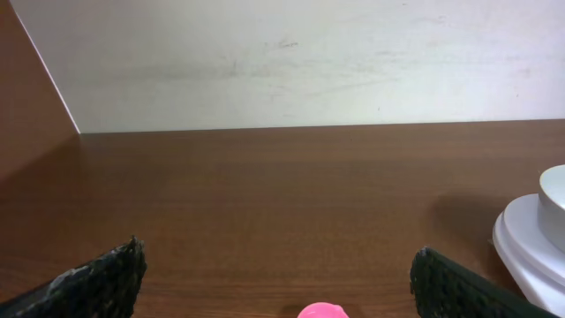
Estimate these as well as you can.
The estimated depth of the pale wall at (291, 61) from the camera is 56.7 centimeters.
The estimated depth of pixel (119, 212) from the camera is 41.1 centimeters.
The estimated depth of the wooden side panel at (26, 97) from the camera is 57.7 centimeters.
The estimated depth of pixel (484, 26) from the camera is 50.9 centimeters.
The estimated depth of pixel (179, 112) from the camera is 64.3 centimeters.
